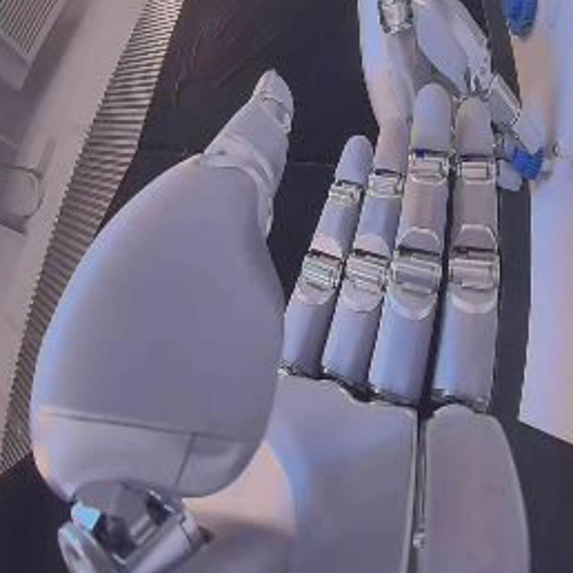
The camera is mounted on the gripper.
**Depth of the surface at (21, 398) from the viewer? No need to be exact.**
137 cm

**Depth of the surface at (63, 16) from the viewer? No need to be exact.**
159 cm

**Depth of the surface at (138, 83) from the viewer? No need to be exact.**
128 cm

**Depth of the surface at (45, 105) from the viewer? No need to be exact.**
165 cm

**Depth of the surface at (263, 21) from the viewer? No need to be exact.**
94 cm

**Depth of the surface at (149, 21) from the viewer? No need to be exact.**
132 cm

